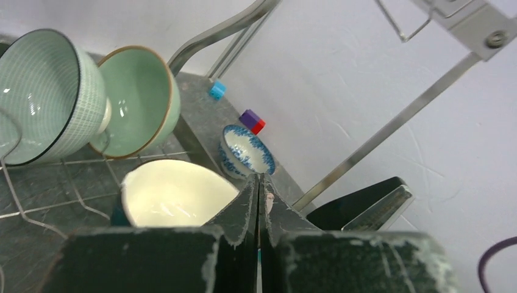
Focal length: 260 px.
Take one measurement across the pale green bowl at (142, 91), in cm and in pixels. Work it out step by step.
True span ≈ 11.2 cm
Edge pixels: (131, 155), (144, 47)
Span in the image = √((144 − 131)² + (155 − 47)²) = 109 px
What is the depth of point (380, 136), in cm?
25.0
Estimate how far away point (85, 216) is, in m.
0.260
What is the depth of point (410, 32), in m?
0.542
